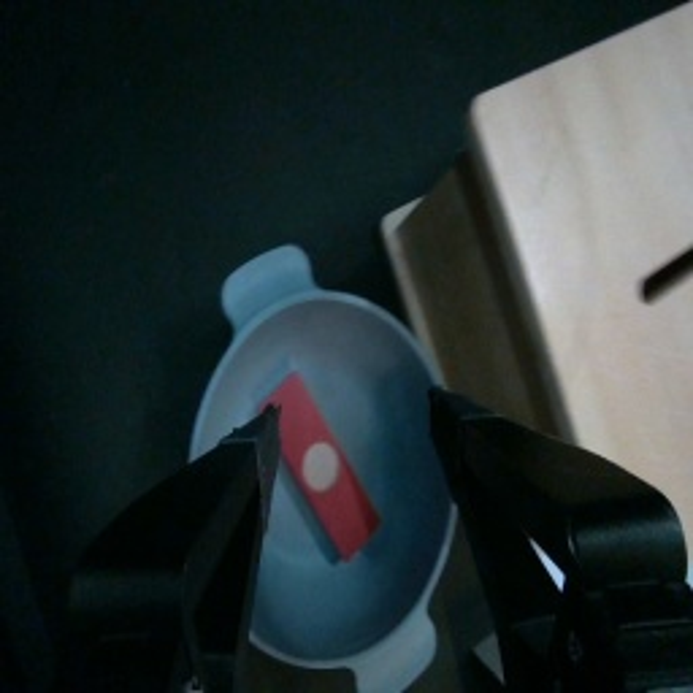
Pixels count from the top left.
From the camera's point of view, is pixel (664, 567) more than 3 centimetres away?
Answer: yes
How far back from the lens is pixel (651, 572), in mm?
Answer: around 72 millimetres
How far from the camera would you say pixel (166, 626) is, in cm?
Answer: around 6.9 centimetres
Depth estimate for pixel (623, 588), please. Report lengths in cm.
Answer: around 7.2 centimetres
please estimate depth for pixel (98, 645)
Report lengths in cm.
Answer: around 6.9 centimetres
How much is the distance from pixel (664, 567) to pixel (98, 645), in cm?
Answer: around 9.5 centimetres
